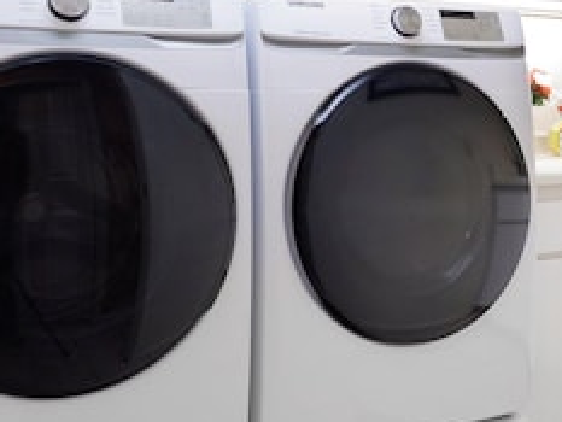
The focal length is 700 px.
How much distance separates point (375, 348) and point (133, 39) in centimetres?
77

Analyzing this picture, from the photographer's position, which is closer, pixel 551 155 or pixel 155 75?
pixel 155 75

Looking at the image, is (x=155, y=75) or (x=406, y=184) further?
(x=406, y=184)

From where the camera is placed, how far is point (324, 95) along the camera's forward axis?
4.47 feet

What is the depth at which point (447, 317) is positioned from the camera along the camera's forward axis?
153 cm

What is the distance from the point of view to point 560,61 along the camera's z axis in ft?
9.05

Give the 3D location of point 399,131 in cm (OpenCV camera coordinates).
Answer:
(24, -17, 143)

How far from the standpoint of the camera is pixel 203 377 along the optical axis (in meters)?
1.33

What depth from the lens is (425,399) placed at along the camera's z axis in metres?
1.54

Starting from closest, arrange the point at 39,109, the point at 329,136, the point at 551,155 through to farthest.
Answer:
the point at 39,109
the point at 329,136
the point at 551,155

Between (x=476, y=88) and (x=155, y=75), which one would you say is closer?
(x=155, y=75)

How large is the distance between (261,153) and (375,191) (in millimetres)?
249

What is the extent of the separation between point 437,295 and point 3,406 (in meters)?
0.86

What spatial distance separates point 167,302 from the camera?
4.15ft

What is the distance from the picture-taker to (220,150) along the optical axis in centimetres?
129

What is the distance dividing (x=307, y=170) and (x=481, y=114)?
43 centimetres

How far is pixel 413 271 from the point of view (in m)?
1.47

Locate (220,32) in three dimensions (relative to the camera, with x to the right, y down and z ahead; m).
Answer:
(-0.11, -0.34, 1.28)

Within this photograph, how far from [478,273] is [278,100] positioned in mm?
589

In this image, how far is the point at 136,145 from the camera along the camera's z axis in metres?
1.20

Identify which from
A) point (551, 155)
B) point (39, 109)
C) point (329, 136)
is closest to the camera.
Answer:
point (39, 109)

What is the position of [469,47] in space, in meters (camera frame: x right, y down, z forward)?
(0.41, -0.36, 1.51)

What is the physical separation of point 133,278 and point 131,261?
3 centimetres
